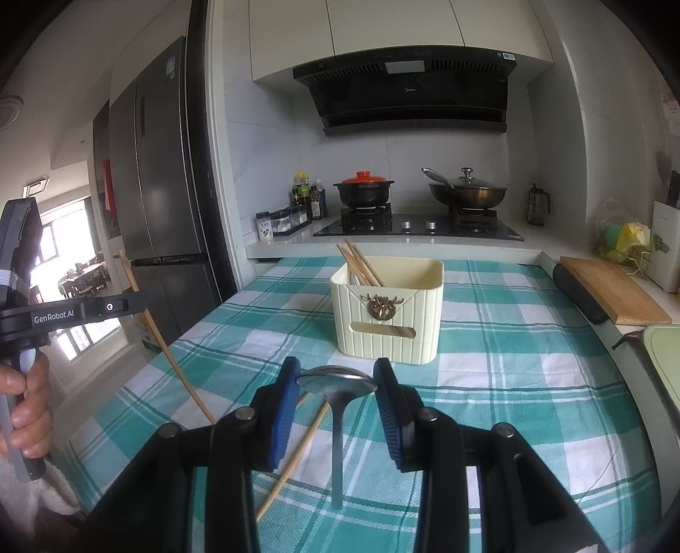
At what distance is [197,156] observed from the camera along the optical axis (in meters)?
0.764

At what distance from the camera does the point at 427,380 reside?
0.337 metres

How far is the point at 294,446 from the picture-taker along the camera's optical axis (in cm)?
26.5

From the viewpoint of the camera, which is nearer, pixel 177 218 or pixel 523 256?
pixel 523 256

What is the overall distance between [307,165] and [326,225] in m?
0.447

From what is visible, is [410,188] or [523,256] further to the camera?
[410,188]

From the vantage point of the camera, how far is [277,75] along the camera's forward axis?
0.798 meters

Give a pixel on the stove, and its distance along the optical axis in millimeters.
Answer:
[419,225], 929 millimeters

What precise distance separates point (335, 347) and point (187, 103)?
1.019m

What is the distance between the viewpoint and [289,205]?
124.6cm

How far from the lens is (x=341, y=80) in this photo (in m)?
0.851

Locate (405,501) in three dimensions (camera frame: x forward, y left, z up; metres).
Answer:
(0.187, -0.068, -0.200)

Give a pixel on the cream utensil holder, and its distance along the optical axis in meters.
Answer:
[389,323], 0.355 meters

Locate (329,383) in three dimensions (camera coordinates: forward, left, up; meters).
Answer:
(0.106, 0.003, -0.038)

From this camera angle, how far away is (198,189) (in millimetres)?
827

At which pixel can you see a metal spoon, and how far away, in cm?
(337,383), 10.5 cm

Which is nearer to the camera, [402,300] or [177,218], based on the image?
[402,300]

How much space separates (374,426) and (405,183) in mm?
1181

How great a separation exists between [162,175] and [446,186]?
3.767ft

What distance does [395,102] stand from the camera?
89.5 centimetres

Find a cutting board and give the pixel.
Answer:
(612,289)
